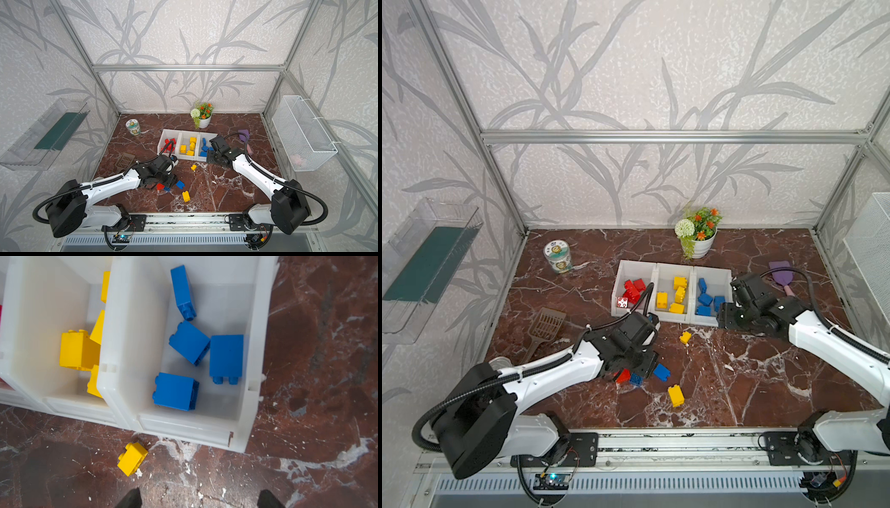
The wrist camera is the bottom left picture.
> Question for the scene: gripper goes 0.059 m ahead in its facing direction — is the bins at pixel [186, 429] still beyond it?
yes
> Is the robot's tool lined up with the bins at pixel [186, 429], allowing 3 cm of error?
yes
